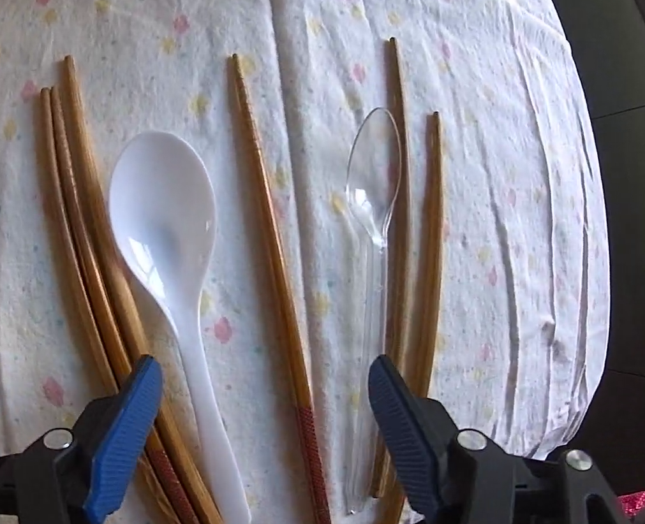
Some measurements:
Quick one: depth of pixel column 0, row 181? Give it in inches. 4 in.
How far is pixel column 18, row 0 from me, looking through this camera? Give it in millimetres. 102 mm.
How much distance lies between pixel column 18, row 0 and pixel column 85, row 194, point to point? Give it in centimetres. 10 cm.
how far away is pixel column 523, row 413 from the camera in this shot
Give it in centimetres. 22 cm.
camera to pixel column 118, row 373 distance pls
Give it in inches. 5 in.
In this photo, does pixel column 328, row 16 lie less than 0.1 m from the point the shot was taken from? No.
